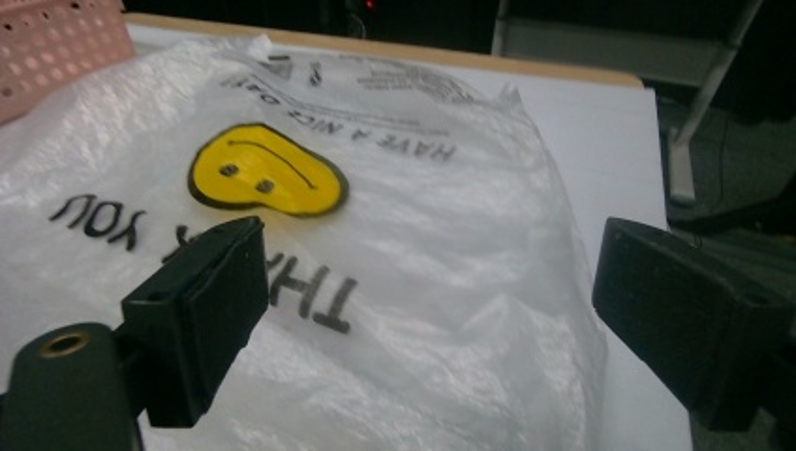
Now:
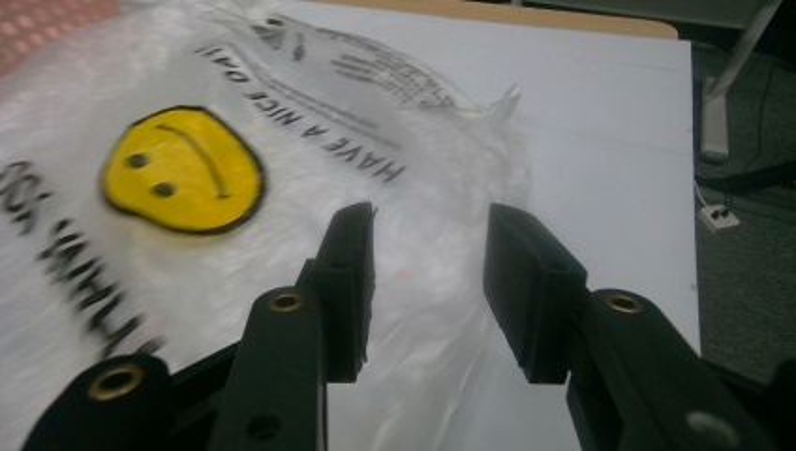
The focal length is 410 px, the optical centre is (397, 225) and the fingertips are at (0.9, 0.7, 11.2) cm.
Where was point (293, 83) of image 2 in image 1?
[319, 102]
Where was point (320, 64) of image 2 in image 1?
[342, 85]
